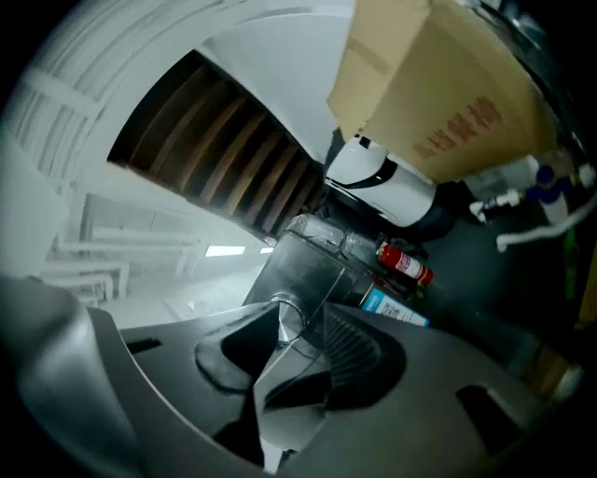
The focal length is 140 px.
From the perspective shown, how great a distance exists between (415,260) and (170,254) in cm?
265.5

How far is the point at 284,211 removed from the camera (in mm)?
2010

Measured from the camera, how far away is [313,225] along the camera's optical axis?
1083 millimetres

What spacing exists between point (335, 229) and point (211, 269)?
268.3cm

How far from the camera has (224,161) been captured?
4.035ft

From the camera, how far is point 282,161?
5.369 feet

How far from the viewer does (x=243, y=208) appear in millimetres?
1601

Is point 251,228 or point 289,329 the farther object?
point 251,228

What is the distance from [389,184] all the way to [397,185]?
57 mm

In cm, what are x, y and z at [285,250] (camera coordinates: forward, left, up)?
(18.9, 1.8, -2.0)

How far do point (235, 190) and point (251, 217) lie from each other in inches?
14.42

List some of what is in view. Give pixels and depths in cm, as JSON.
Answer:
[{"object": "red can", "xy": [404, 264], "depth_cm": 77.6}, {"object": "dial", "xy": [284, 317], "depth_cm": 16.0}]

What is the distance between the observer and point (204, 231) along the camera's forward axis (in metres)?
2.145

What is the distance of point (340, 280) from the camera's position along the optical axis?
0.169m

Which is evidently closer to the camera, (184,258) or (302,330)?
(302,330)

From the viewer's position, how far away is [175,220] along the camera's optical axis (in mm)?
1540

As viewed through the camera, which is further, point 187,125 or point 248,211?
point 248,211

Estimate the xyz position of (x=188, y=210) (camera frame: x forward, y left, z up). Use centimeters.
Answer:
(149.4, 138.5, 32.1)
